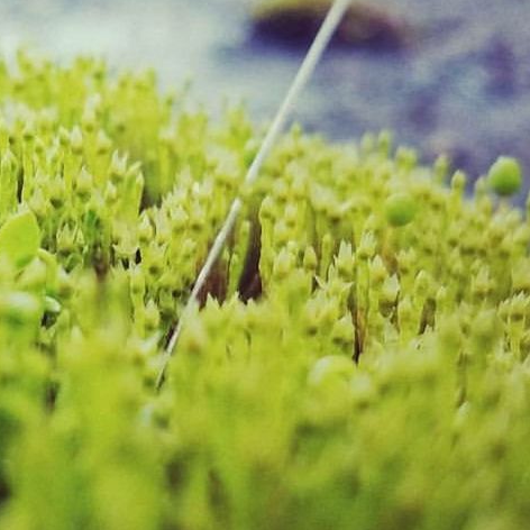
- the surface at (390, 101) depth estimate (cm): 251.0
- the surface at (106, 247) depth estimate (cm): 144.0
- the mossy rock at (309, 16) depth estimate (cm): 269.3
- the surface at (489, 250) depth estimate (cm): 147.7
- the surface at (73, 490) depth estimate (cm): 124.0
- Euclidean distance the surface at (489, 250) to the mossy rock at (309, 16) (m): 1.264
